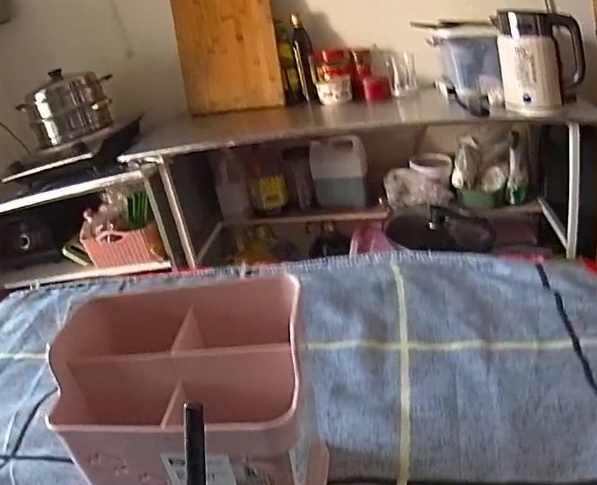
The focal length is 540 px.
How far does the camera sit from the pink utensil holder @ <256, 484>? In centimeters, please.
26.5 centimeters.
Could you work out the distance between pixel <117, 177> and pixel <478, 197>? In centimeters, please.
96.7 centimeters.
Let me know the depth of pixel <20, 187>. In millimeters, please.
1410 millimeters.
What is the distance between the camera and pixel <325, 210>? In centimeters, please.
159.9 centimeters.
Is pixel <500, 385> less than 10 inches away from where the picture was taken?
No.
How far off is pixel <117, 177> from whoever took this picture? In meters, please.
1.270 meters.
